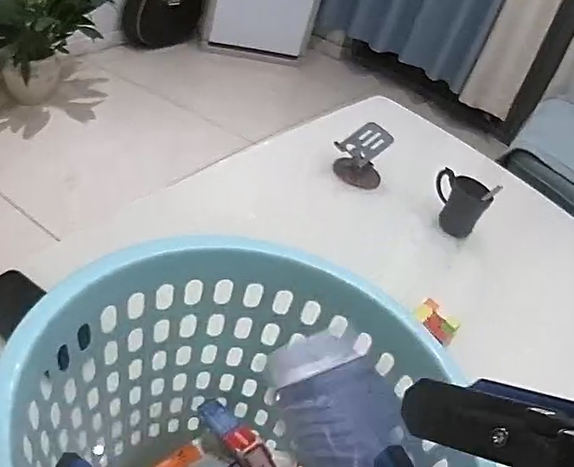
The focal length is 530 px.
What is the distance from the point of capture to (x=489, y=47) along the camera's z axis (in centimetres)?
222.2

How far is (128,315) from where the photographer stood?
321 millimetres

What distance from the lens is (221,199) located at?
0.80 m

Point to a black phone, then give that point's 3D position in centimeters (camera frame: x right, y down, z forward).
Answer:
(7, 300), at (-31.8, 6.8, 54.6)

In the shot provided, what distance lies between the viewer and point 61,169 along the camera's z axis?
1.42 m

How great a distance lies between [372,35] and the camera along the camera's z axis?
253.4 cm

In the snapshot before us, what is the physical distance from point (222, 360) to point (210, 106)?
5.383ft

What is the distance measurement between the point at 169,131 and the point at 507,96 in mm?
1559

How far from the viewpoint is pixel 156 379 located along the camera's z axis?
0.38 m

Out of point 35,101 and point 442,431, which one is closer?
point 442,431

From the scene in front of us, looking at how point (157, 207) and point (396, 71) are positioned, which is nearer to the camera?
point (157, 207)

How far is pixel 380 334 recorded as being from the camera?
13.42 inches

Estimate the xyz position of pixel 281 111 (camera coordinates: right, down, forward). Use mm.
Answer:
(-16, -476, 2033)

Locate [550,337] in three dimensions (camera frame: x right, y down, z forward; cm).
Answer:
(43.1, 15.2, 78.0)

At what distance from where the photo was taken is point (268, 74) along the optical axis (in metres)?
2.30

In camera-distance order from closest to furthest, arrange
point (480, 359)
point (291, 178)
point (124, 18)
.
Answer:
point (480, 359), point (291, 178), point (124, 18)

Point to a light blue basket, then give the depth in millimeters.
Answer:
[28, 378], 235 millimeters

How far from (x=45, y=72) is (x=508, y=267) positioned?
1501 millimetres

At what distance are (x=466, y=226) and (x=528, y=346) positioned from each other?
24.2cm
